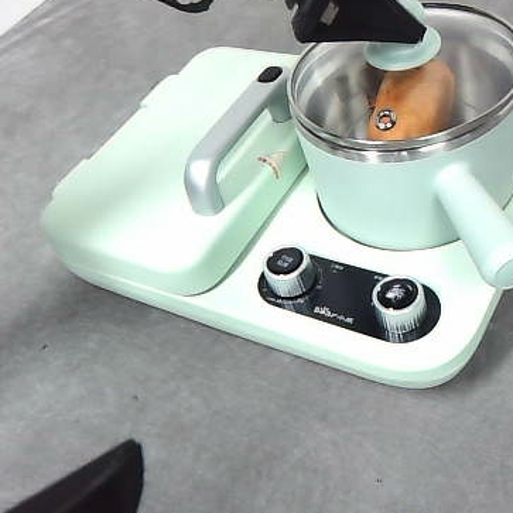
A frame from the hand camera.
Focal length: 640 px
To point my fingers straight at the potato at (411, 102), up or down in my image? up
How far forward must the end effector still travel before its fingertips come level with the potato at (411, 102), in m? 0.328 meters
Estimate how far the potato at (411, 102) sits to the left or right of the gripper tips. [m] right by 0.047 meters
